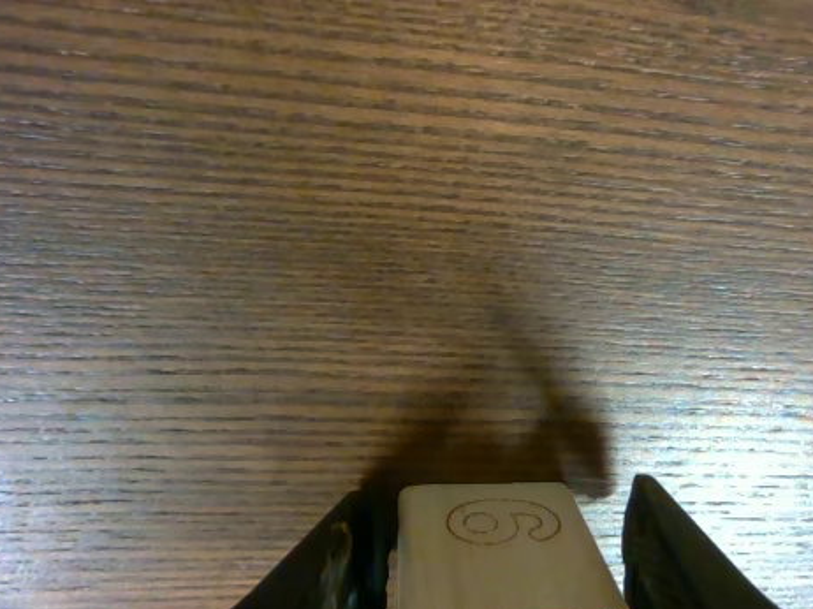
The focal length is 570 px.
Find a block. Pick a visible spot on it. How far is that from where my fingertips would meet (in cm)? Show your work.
Where the fingertips would meet: pixel (479, 520), depth ≈ 9.5 cm
Block: pixel (502, 564), depth ≈ 7.9 cm
Ahead = object depth - fingertip depth = 7.9 - 9.5 = -1.6 cm
Right of the fingertips ≈ 0.3 cm
Down from the fingertips ≈ 0.0 cm
Distance = √(ahead² + right² + down²) = √((-1.6)² + 0.3² + 0.0²) = 1.6 cm
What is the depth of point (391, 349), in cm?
9.1
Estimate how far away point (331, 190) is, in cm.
8.3
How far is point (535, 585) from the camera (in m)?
0.076
